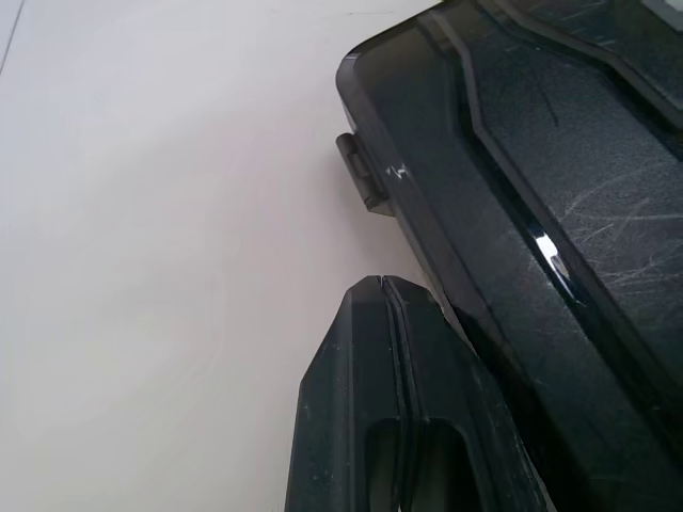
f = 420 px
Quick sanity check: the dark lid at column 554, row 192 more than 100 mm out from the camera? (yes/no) No
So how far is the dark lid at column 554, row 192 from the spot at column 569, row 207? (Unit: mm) Approx. 4 mm
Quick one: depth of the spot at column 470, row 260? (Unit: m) Approx. 0.078 m
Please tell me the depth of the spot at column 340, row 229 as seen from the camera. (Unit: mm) Approx. 117 mm
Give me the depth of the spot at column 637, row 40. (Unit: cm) Approx. 8.5 cm
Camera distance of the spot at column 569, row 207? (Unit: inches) Approx. 3.0 in
